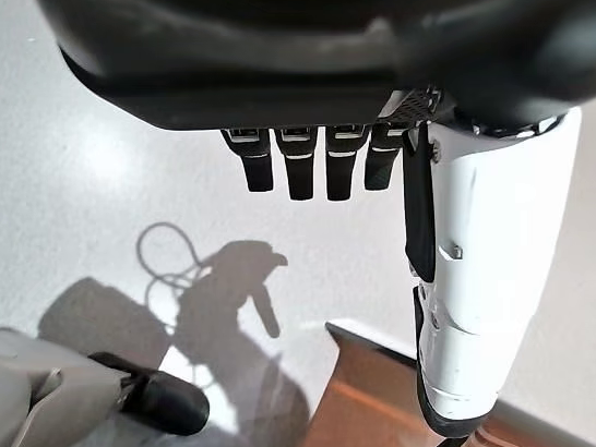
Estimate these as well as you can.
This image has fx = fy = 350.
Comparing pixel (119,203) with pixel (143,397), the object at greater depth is pixel (119,203).
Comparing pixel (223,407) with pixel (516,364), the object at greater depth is pixel (516,364).
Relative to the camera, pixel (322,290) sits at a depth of 0.622 m.
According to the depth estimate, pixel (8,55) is 0.617 m from the camera.
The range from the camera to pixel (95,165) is 0.592 m.
